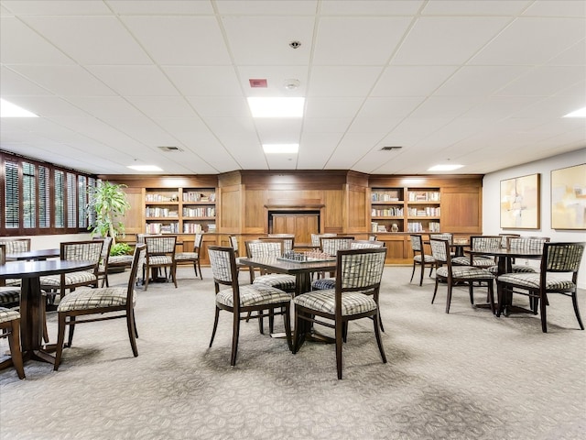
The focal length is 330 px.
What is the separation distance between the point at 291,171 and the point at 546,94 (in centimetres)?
587

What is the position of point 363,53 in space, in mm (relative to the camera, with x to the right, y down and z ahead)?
(594, -1390, 2738)

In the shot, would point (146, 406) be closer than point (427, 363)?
Yes

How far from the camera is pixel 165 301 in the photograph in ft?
16.5

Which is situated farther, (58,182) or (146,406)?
(58,182)

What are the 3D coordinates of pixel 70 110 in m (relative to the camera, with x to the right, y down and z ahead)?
(-2.76, -1.36, 4.07)

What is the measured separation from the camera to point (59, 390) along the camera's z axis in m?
2.31

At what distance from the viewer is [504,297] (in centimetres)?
413

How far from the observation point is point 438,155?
22.6ft

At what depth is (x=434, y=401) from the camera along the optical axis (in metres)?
2.13

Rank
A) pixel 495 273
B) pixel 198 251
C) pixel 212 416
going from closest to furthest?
pixel 212 416, pixel 495 273, pixel 198 251

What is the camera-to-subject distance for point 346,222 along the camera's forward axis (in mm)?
8820

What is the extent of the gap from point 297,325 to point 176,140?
4108 millimetres

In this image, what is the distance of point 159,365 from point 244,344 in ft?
2.58

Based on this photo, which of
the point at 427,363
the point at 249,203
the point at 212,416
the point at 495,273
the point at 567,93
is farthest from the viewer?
the point at 249,203

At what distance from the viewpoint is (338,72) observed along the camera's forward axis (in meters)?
3.09

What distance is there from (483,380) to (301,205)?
6686 millimetres

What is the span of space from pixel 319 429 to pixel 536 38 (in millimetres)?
3162

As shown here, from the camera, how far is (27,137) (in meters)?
5.32

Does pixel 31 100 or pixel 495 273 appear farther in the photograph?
pixel 495 273

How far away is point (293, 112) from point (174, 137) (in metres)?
2.29

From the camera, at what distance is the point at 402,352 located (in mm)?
2924

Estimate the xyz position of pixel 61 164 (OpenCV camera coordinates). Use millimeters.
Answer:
(-5459, -1308, 7730)
